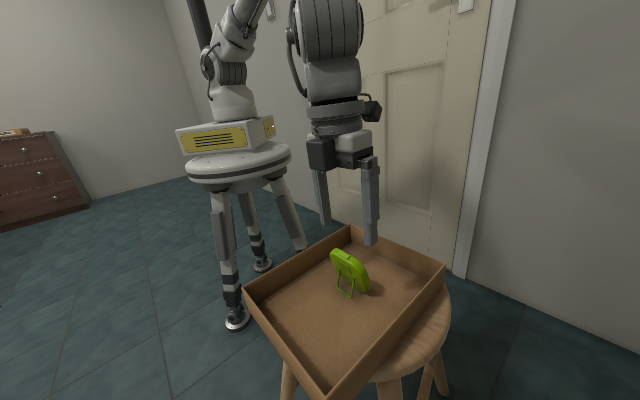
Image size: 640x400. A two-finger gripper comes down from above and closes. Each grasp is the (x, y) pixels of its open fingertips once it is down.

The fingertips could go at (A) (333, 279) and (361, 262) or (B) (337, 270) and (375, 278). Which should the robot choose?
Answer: A

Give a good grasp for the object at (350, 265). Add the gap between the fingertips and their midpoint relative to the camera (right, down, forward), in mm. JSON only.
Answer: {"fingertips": [[324, 271], [374, 268]], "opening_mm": 78, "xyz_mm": [46, 111, 357]}

